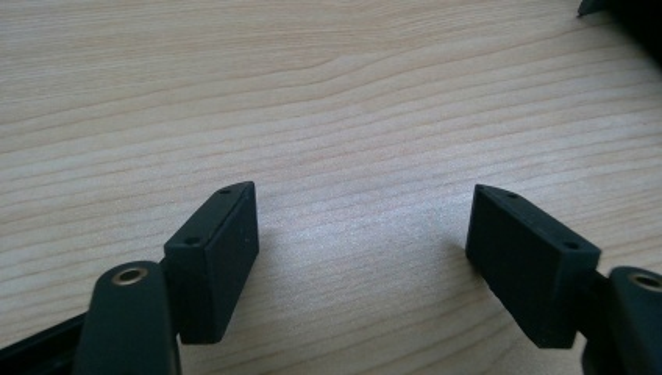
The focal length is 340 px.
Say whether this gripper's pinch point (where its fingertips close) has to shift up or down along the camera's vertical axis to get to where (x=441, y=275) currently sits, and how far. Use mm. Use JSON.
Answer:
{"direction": "down", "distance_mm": 20}

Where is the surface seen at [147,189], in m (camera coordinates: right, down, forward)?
(-0.064, 0.001, 0.118)

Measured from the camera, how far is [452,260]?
0.352 feet

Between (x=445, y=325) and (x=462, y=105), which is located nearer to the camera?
(x=445, y=325)

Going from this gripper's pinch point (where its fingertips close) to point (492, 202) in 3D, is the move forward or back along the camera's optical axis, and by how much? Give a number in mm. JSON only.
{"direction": "back", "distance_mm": 32}

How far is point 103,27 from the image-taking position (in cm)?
15.9

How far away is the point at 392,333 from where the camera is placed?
0.316ft

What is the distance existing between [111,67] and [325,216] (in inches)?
4.57

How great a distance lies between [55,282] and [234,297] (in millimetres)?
67

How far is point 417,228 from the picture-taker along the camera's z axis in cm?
11.2

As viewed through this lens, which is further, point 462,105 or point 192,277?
point 462,105

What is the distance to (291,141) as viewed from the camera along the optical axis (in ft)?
0.42

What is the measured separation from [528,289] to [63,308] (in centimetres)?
12.4

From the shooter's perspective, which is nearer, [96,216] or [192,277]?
[192,277]

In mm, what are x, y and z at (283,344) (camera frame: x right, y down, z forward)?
(-13, 44, 95)

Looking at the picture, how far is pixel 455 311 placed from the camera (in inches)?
3.92

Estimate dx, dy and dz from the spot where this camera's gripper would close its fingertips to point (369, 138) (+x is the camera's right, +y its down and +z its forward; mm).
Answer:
(5, -26, 16)

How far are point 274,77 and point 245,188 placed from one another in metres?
0.07

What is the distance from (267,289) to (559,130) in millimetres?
125

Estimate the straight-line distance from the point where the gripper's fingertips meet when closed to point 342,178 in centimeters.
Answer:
1.4

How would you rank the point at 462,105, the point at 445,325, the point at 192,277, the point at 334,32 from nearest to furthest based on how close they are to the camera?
1. the point at 192,277
2. the point at 445,325
3. the point at 462,105
4. the point at 334,32

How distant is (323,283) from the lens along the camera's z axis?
0.10 metres

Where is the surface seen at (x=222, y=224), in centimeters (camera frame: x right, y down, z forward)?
(-2.3, 0.8, 7.3)

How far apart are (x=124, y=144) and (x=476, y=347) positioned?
137mm

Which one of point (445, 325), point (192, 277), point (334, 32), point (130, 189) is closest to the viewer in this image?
point (192, 277)

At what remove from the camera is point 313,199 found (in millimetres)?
117

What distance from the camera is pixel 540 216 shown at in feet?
0.24
